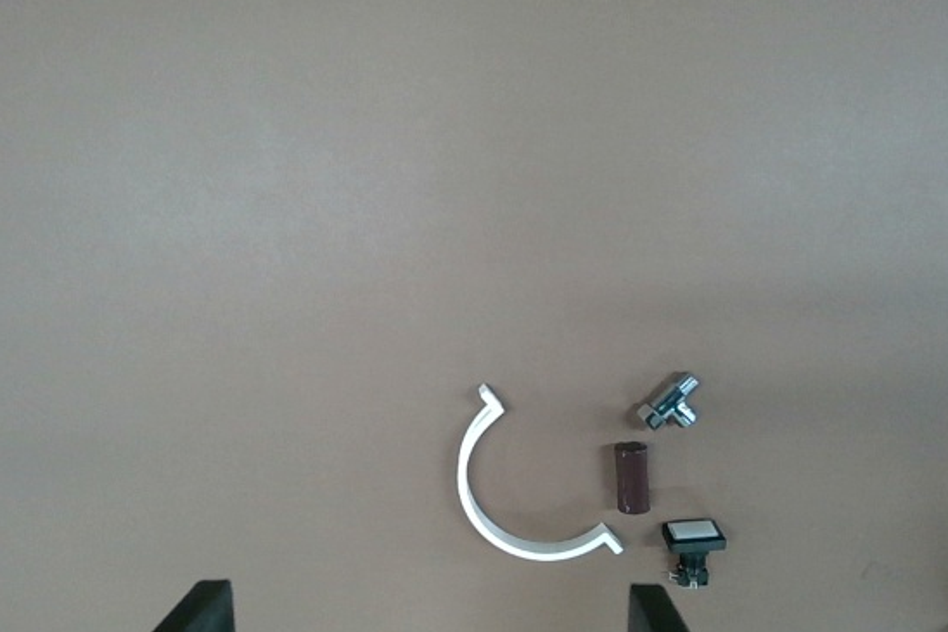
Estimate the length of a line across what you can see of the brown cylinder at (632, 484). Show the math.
Physical span ≈ 6.5 cm
Edges: (629, 441), (635, 512)
Apparent span = √((635 - 629)² + (512 - 441)²) = 71 px
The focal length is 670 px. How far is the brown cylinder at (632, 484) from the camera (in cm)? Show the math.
Distance from the camera = focal length · physical span / apparent span = 670 · 6.5 / 71 = 61.3 cm
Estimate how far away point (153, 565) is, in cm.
65.6
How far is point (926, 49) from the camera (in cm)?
55.6
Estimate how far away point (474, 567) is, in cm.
64.9
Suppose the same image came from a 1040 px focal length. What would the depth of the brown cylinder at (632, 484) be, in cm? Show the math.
Distance from the camera = focal length · physical span / apparent span = 1040 · 6.5 / 71 = 95.2 cm
